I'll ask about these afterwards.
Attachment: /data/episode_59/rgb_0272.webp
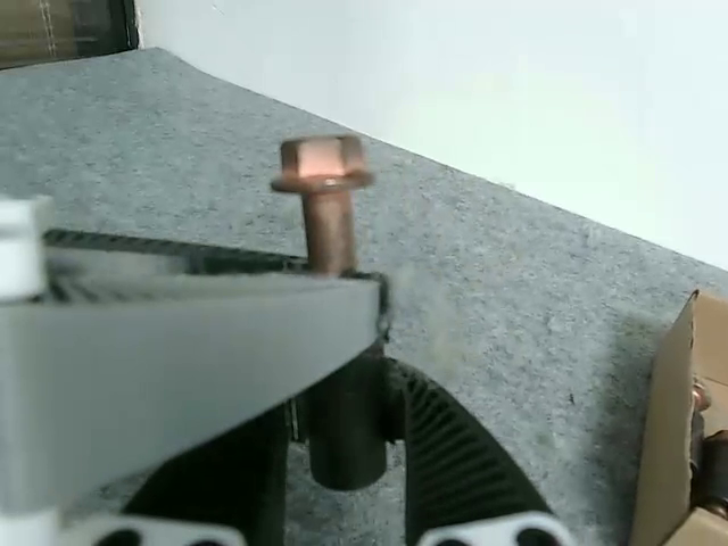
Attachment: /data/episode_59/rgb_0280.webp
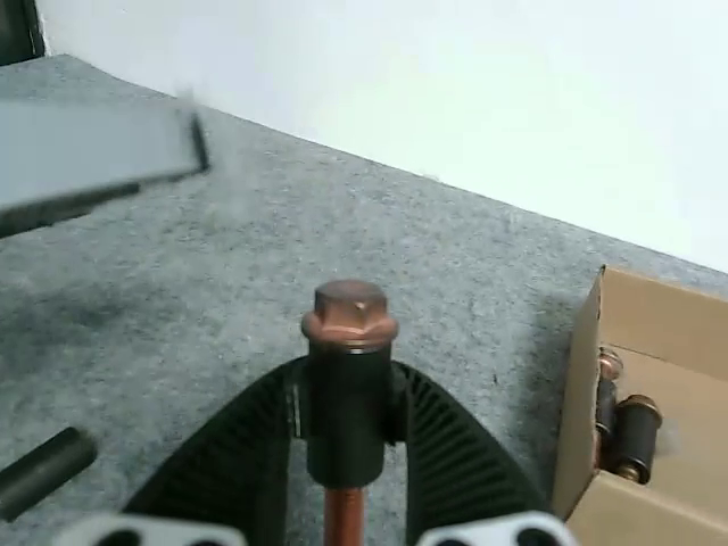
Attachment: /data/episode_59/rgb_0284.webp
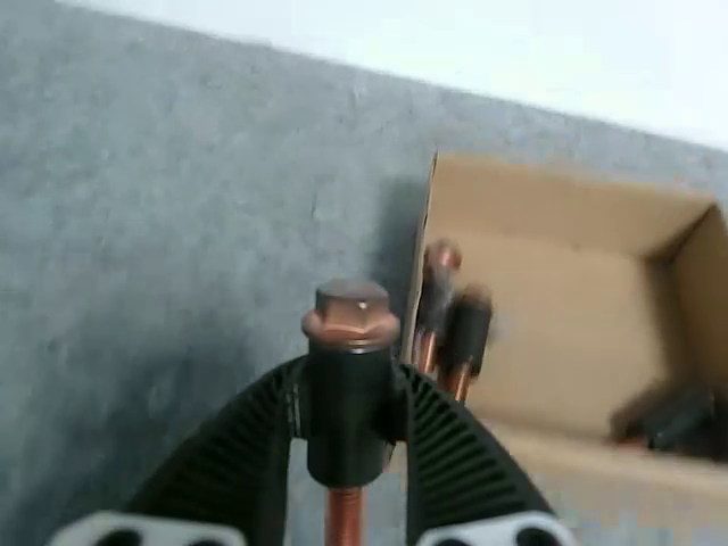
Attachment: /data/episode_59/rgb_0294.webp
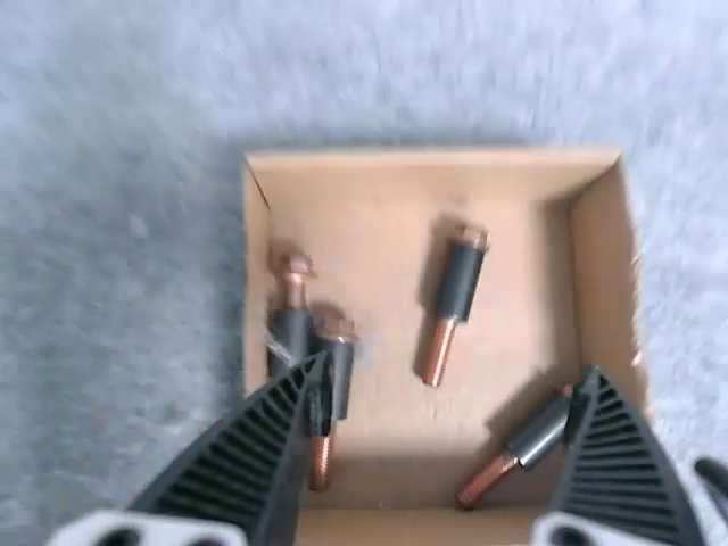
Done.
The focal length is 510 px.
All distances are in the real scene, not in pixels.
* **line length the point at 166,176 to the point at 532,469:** 22.6 centimeters.
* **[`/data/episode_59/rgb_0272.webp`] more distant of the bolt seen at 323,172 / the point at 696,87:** The point at 696,87.
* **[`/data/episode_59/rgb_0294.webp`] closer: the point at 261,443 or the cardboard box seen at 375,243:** The point at 261,443.
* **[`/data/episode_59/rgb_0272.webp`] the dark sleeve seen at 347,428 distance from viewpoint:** 11.4 centimeters.
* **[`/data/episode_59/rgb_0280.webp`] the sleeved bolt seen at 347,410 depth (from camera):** 11.3 centimeters.
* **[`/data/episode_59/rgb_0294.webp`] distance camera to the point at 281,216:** 25.5 centimeters.
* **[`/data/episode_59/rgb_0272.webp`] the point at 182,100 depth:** 55.5 centimeters.
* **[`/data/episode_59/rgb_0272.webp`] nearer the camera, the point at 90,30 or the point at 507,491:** The point at 507,491.
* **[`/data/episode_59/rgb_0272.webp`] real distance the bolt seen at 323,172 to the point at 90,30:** 70.7 centimeters.
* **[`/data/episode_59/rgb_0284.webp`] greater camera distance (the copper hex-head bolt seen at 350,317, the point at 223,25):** The point at 223,25.
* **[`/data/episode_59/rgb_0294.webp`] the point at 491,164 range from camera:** 21.4 centimeters.
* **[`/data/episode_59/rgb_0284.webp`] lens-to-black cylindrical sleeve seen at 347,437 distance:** 11.7 centimeters.
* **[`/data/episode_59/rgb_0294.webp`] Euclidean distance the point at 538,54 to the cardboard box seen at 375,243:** 13.6 centimeters.
